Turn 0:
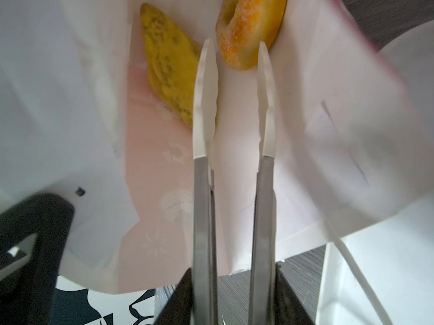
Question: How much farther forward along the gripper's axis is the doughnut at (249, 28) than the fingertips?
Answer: 0.10 m.

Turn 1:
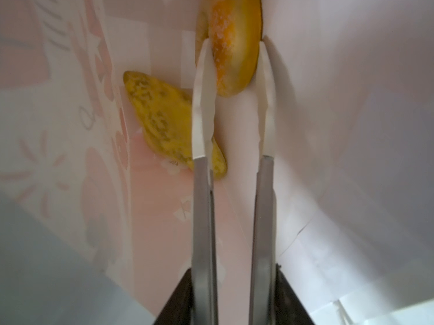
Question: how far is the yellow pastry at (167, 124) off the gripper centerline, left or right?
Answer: Left: 0.07 m.

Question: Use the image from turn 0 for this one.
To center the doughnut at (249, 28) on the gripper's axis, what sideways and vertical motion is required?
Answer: Right: 0.01 m and up: 0.11 m.

